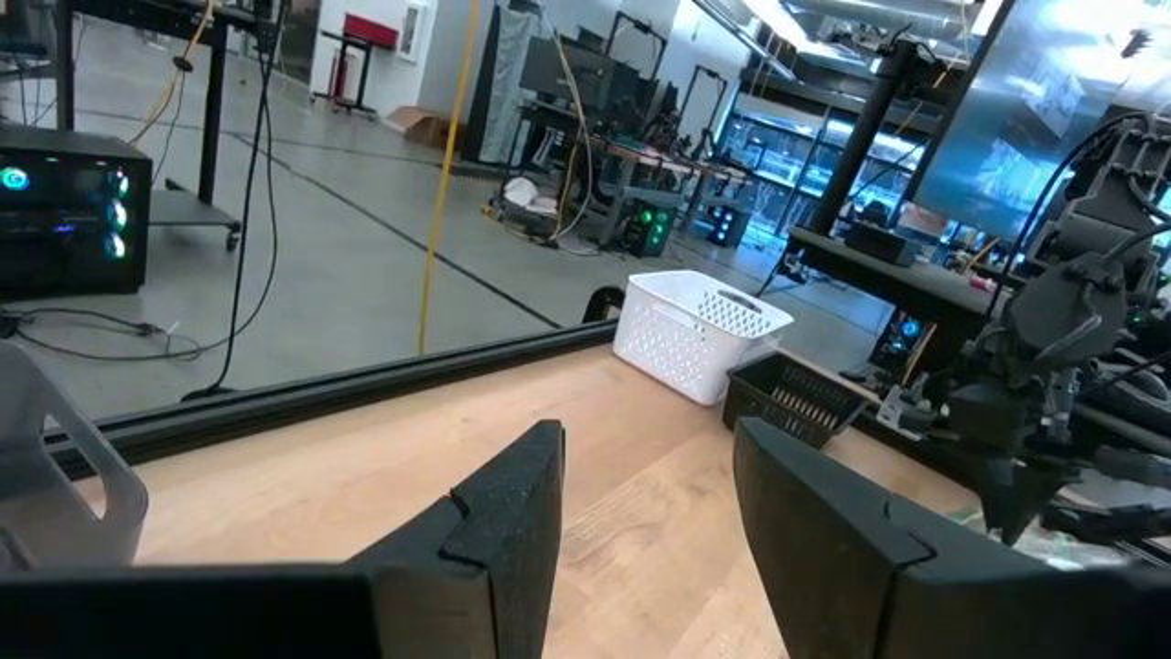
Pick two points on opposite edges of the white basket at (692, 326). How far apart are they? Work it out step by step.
Real span ≈ 13.3 cm
Edges: (626, 300), (744, 359)
Span in the image = √((744 − 626)² + (359 − 300)²) = 132 px
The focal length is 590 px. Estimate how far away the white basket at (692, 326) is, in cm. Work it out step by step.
Depth = focal length × real span / span in the image = 590 × 13.3 / 132 = 59.4 cm
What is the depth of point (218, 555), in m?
0.268
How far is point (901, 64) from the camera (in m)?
1.129
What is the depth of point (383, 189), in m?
4.431
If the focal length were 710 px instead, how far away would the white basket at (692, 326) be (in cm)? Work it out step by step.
Depth = focal length × real span / span in the image = 710 × 13.3 / 132 = 71.5 cm
